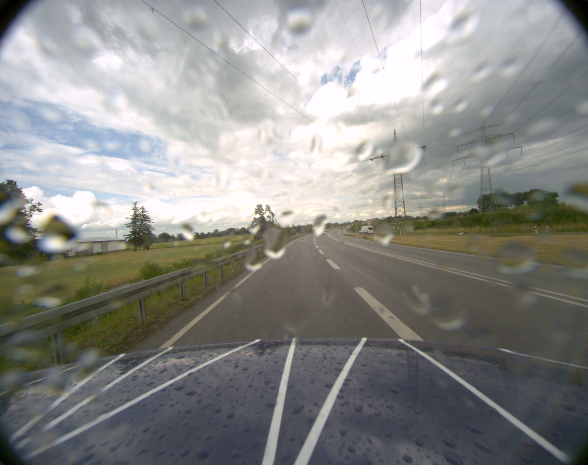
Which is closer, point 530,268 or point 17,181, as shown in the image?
point 530,268

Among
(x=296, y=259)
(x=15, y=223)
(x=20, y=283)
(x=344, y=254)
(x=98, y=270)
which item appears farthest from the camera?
(x=15, y=223)

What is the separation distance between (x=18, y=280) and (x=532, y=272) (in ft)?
150

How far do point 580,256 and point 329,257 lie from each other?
12.5 meters

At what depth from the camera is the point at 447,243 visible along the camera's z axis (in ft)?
69.1

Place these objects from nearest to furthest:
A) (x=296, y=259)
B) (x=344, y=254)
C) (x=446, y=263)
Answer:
(x=446, y=263), (x=296, y=259), (x=344, y=254)

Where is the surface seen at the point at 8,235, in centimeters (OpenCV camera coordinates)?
(-8034, 19, 5787)

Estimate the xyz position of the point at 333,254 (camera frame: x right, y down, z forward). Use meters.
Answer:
(2.79, 1.40, 15.08)

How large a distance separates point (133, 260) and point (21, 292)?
22.0 meters

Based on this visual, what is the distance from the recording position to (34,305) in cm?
1402

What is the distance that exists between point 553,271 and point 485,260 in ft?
9.10

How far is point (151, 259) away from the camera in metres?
39.3

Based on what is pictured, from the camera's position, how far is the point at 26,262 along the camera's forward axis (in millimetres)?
59287

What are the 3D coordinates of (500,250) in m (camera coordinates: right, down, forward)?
(14.16, 1.04, 14.24)

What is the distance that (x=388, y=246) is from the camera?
19747 millimetres

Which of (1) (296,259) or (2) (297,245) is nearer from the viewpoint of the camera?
(1) (296,259)

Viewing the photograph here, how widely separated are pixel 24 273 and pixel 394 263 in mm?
53854

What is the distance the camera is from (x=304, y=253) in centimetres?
1608

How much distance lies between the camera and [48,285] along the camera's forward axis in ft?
67.3

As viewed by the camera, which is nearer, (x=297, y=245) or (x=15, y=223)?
(x=297, y=245)

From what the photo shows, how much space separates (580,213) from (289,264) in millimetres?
53922

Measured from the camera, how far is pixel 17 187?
58.2 metres

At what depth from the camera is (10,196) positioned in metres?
58.2
